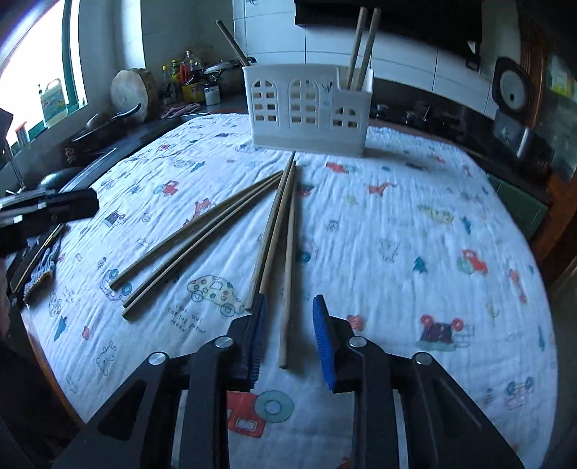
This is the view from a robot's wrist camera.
Question: Range to the cloth-covered counter located at (415, 235) (cm)?
Answer: About 19.4 cm.

Question: Check which of the spot at pixel (293, 199) and the spot at pixel (154, 286) is farther from the camera.
Answer: The spot at pixel (293, 199).

Question: camera to the loose chopsticks located at (289, 259) distance pls
Give it in cm.
Answer: About 17.1 cm.

